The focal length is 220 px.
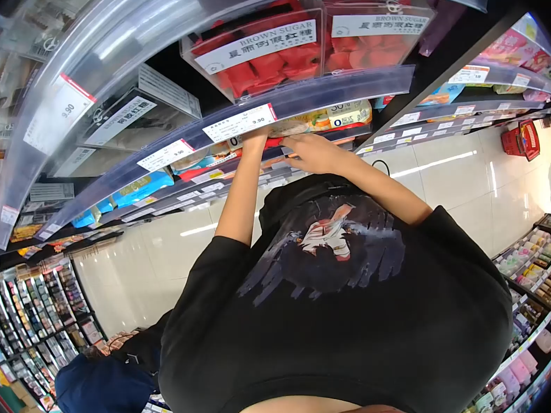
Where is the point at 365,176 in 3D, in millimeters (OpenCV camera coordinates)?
(171, -57, 379)

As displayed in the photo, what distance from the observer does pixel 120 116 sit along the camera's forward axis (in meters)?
0.158

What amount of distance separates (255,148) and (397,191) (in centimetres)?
28.5

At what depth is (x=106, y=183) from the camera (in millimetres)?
309

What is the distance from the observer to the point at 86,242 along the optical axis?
118.4 cm

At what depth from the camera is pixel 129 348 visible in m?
0.628

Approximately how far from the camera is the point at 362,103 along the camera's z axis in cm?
38.5

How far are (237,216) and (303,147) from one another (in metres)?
0.192

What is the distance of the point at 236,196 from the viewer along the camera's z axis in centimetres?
41.3

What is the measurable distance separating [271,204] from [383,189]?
268 millimetres

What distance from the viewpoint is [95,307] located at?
6.153 feet

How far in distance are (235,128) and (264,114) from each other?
45 millimetres

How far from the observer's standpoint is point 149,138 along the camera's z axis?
0.245 m

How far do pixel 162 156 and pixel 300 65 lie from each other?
9.26 inches

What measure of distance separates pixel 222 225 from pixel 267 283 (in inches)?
7.85

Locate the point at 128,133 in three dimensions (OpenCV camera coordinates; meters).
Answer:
(-0.182, -0.093, 0.211)

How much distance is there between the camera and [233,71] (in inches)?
6.74

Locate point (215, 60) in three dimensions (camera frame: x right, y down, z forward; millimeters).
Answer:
(-47, -121, 142)
